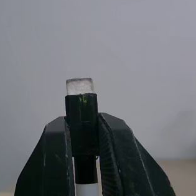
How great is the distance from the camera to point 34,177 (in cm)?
6.3

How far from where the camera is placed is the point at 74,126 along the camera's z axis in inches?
3.84

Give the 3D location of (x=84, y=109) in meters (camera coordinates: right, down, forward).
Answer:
(-0.005, 0.005, 0.098)

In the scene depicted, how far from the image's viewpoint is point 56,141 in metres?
0.076

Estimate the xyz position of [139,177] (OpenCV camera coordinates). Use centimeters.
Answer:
(1.0, 2.0, 6.4)

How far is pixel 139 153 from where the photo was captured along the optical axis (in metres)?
0.071

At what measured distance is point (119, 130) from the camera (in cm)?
8.1

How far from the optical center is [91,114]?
99 millimetres

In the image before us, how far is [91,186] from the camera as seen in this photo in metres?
0.100

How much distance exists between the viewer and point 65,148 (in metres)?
0.071

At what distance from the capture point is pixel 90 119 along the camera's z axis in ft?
0.322

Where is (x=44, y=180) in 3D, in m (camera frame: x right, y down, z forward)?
(-0.014, 0.021, 0.062)
